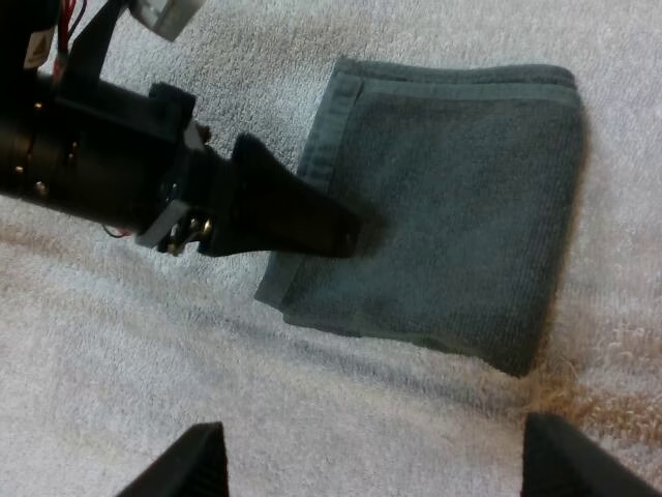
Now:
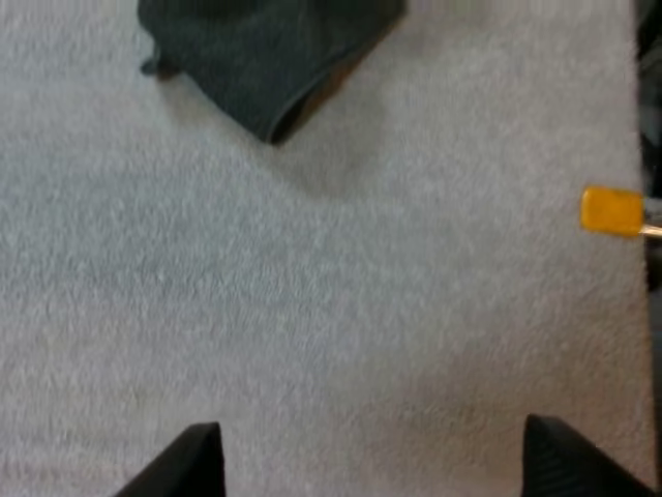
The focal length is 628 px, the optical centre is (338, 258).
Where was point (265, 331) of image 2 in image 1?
out of view
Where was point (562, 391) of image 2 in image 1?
out of view
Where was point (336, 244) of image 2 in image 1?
out of view
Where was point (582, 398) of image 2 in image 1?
out of view
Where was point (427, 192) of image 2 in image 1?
out of view
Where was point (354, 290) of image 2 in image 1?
out of view
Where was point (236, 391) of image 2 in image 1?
out of view
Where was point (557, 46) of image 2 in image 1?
out of view
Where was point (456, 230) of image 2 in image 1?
out of view
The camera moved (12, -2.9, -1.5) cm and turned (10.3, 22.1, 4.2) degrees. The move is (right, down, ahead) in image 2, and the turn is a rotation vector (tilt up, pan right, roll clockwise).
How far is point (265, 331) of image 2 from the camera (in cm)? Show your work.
Match in image 1: out of view, so can't triangulate
Depth by eye ≈ 35.4 cm
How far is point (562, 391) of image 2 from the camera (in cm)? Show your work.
Match in image 1: out of view, so can't triangulate
Depth by eye ≈ 34.9 cm
